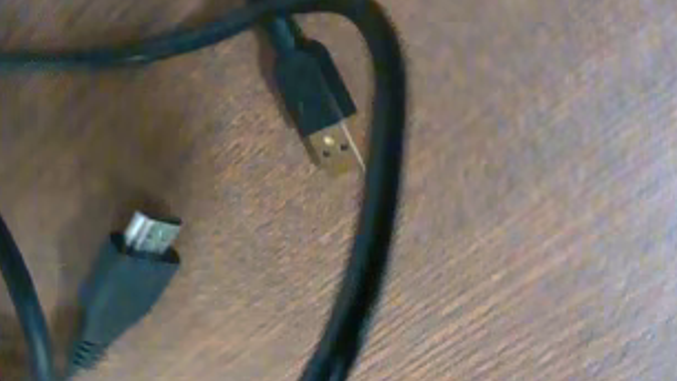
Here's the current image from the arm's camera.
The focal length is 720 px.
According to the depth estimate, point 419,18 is 18 cm from the camera.
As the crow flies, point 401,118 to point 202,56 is 5 cm.
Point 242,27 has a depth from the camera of 18 cm.
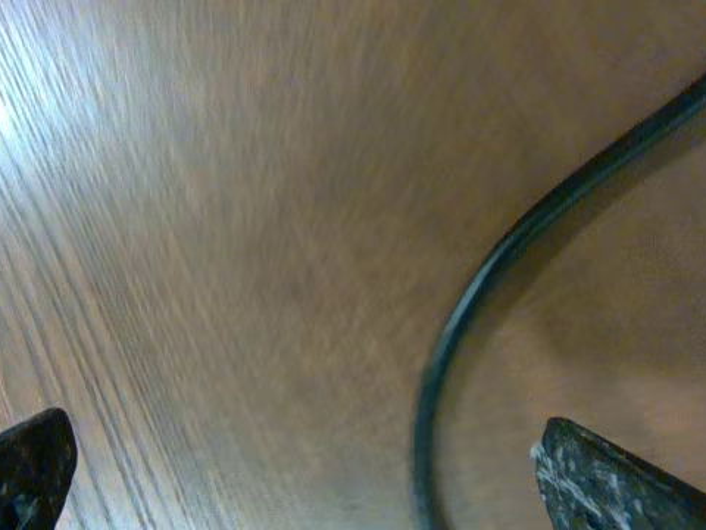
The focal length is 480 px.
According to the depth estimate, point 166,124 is 14 cm from the camera.
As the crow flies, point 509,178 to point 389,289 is 4 cm.
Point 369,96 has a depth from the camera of 13 cm.
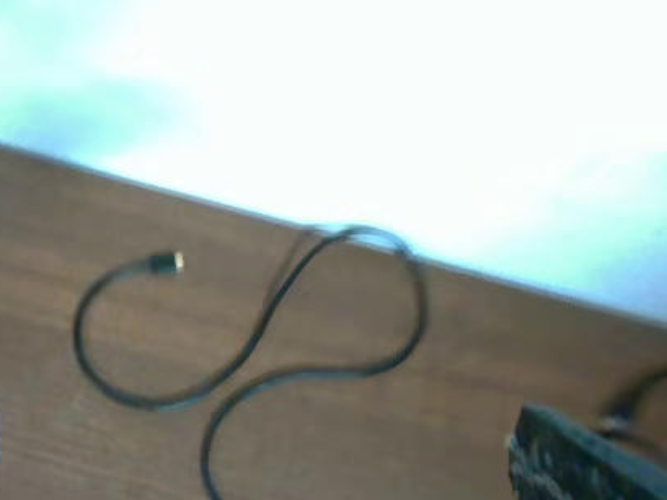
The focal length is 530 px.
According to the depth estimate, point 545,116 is 34 cm from the camera.
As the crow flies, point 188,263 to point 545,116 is 29 cm.
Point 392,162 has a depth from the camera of 40 cm.
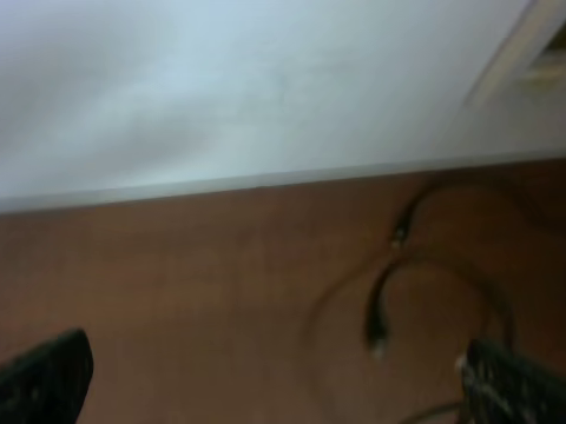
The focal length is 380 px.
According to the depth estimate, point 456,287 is 44 cm from the camera.
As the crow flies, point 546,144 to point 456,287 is 23 cm.
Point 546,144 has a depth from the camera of 49 cm.
